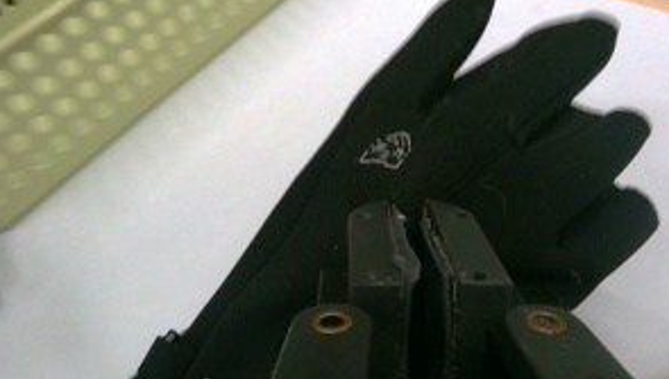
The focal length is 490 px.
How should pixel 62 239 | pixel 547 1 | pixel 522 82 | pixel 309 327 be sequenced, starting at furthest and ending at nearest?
pixel 547 1 → pixel 62 239 → pixel 522 82 → pixel 309 327

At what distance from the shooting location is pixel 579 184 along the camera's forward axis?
144 mm

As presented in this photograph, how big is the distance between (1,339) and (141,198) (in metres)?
0.093

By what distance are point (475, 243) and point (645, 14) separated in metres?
0.270

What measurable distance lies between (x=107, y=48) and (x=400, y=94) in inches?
8.42

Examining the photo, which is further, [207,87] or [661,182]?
[207,87]

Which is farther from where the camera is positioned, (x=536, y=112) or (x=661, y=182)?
(x=661, y=182)

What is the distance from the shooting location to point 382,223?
102 mm

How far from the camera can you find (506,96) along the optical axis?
0.132m

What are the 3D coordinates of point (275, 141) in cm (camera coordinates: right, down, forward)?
(-3.2, -2.6, 28.1)

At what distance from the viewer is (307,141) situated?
0.903ft

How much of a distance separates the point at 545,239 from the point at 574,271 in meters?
0.014

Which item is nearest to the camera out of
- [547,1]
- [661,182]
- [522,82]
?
[522,82]

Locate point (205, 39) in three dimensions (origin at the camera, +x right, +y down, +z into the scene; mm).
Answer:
(-82, -95, 326)

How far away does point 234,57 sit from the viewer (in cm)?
33.4

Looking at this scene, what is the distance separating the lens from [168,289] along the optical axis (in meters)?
0.238

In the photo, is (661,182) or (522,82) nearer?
(522,82)

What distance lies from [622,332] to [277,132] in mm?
197

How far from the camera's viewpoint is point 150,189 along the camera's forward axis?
0.280 m

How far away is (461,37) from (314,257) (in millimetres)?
69

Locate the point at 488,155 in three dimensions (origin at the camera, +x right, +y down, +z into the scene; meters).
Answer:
(0.043, -0.009, 0.134)

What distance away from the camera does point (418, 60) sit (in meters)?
0.129

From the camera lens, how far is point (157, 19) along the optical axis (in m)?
0.295
